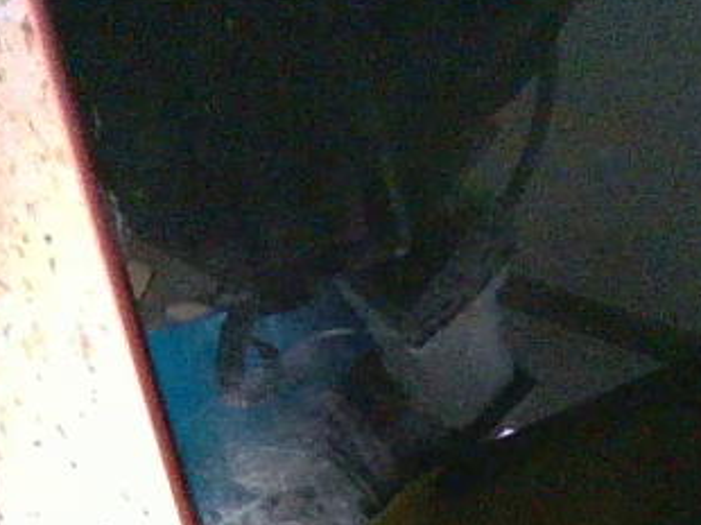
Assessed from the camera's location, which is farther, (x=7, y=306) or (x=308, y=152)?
(x=7, y=306)

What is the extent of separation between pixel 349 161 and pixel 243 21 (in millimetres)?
12

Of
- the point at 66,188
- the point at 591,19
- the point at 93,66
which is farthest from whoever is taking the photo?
the point at 66,188

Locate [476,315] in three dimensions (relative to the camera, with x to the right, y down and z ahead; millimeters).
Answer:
(9, 4, 61)

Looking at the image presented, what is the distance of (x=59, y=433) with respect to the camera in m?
0.114

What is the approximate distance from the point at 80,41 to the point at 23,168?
0.115 feet

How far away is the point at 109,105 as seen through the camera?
2.87 inches

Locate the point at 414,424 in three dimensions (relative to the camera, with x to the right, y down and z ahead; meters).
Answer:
(0.005, 0.012, 0.066)

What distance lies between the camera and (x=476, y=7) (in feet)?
0.182

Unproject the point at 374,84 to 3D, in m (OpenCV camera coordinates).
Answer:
(0.002, -0.012, 0.061)

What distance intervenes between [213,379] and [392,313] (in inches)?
0.83

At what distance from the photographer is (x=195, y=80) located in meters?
0.068

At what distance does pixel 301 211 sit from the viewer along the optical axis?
0.066 meters

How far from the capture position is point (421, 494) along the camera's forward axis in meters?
0.068

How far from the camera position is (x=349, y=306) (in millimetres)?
66

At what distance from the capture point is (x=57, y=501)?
12.0 centimetres

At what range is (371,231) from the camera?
0.064m

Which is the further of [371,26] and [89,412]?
[89,412]

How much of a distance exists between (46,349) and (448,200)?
6.9 centimetres

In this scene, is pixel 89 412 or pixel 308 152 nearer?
pixel 308 152

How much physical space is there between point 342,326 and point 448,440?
0.038 ft

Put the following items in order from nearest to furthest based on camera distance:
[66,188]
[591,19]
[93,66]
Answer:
[591,19] → [93,66] → [66,188]

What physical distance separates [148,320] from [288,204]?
0.019 meters
